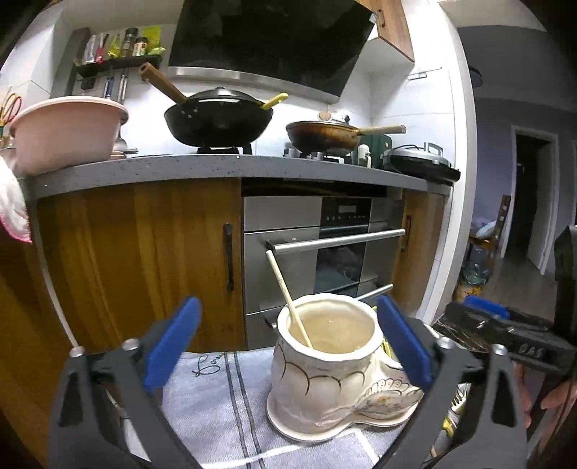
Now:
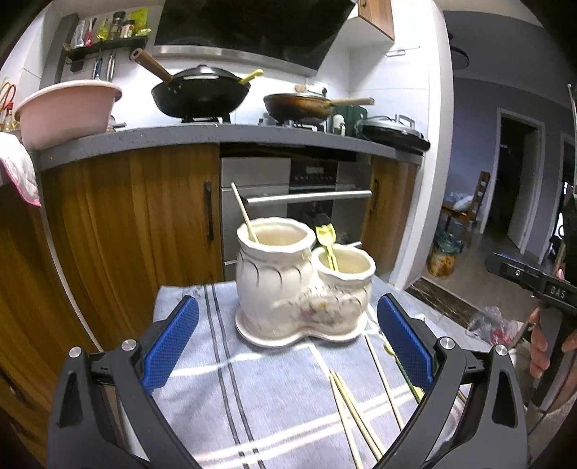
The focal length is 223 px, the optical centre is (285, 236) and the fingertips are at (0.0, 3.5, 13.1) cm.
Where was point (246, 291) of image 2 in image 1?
[288, 394]
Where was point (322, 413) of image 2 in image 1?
out of view
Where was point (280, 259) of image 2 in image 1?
[341, 367]
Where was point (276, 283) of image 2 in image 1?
[333, 392]
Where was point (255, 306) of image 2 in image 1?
[299, 408]
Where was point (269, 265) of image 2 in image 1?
[325, 374]
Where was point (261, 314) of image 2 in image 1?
[306, 415]
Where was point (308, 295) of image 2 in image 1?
[368, 394]
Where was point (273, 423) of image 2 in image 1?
out of view
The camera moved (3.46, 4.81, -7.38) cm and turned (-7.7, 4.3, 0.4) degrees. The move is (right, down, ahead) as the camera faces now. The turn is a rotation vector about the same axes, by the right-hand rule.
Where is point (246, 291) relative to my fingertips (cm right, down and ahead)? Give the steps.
Match in image 1: (288, 394)
Lens distortion: too large to triangulate
Depth ≈ 23.6 cm
Right of the camera ≈ -4.4 cm
Down from the camera ≈ 6.0 cm
Offset = (right, down, depth) - fingertips = (-4.4, 6.0, 23.6) - (0.0, 3.5, 13.1) = (-4.4, 2.5, 10.5) cm
Would closing now pinch that exact spot? no
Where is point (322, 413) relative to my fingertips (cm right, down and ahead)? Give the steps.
Match in image 1: out of view, so can't triangulate
Depth ≈ 18.5 cm
Right of the camera ≈ 4.1 cm
Down from the camera ≈ 19.4 cm
Offset = (right, down, depth) - fingertips = (4.1, 19.4, 18.5) - (0.0, 3.5, 13.1) = (4.1, 15.9, 5.4) cm
Would closing now pinch that exact spot? no
